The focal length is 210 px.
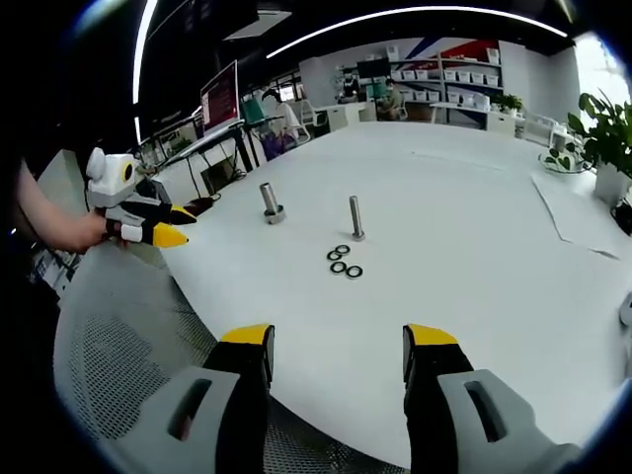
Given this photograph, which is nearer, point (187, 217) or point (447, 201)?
point (187, 217)

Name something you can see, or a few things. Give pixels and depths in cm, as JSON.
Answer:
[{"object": "thicker stud", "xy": [270, 200], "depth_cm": 33.3}, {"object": "round white table", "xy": [474, 276], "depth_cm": 18.6}, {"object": "slim stud", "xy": [355, 217], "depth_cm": 25.4}]

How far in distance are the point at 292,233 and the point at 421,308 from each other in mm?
213

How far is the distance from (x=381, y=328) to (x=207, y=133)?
1034 mm

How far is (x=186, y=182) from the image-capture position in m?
1.881

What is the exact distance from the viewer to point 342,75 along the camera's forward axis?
422.3 cm

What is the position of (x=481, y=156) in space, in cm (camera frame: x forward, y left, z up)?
(45.3, -44.0, 23.1)

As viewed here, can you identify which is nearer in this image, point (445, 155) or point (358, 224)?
point (358, 224)

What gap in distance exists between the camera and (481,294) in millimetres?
167

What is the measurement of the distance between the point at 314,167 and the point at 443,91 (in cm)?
520.5

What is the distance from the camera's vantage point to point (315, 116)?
3505mm

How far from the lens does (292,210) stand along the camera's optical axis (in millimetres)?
374

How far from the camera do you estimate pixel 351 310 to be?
0.636 feet

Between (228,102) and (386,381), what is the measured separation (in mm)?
878

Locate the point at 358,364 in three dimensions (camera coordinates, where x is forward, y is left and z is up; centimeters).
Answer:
(14.9, -2.5, -10.7)

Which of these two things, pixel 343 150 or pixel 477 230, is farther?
pixel 343 150

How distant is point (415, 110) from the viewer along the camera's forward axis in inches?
166.89

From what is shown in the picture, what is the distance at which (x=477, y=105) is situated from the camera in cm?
197.5
